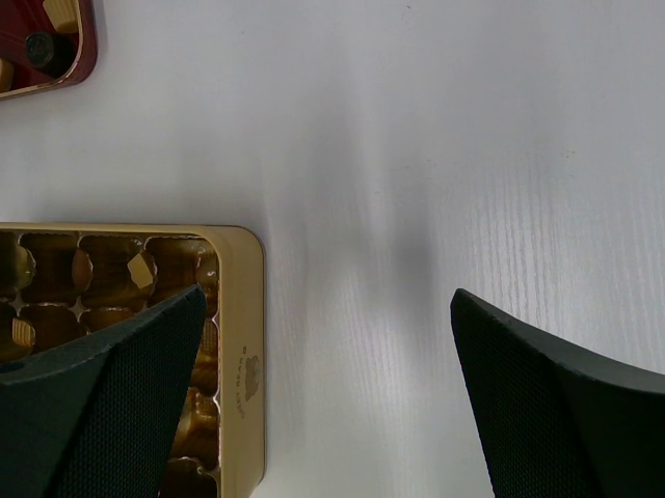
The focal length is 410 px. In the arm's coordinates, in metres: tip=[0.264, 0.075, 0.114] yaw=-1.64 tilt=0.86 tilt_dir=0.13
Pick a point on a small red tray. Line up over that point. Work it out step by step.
Small red tray: pixel (22, 16)
Going straight down, the gripper lands at: (367, 273)
Offset right in the image ≈ -0.242 m
Offset up in the image ≈ 0.175 m
Image right, in the arm's axes = (cos(yaw), sin(yaw)) = (cos(-1.64), sin(-1.64)) = (-0.069, -0.998)
Image up, in the arm's axes = (-sin(yaw), cos(yaw)) = (0.998, -0.069)
Move = offset right · image right + offset up · image up = -0.242 · (-0.069, -0.998) + 0.175 · (0.998, -0.069) = (0.191, 0.229) m
New position = tip + move = (0.264, 0.075) + (0.191, 0.229) = (0.455, 0.304) m
Distance to move = √(0.191² + 0.229²) = 0.298 m
Lined up before the move (within 0.02 m)? 0.298 ≥ 0.02, so no
